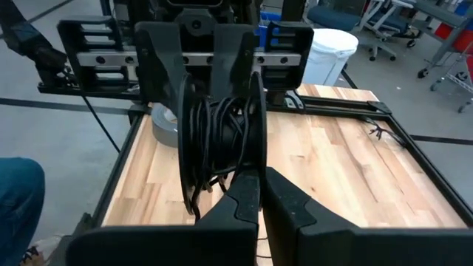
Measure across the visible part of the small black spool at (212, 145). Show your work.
Actual size ~ 4.1 cm
Opposite edges: (178, 146), (266, 144)
Size in the image = sqrt((266 - 178)**2 + (146 - 144)**2) = 88 px
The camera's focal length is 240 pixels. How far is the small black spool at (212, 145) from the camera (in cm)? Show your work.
Depth = focal length * actual size / size in the image = 240 * 4.1 / 88 = 11.2 cm
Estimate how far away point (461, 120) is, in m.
2.363
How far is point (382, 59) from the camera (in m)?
3.268
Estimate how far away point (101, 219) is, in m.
0.406
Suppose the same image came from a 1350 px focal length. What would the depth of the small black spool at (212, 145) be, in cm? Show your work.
Depth = focal length * actual size / size in the image = 1350 * 4.1 / 88 = 62.9 cm
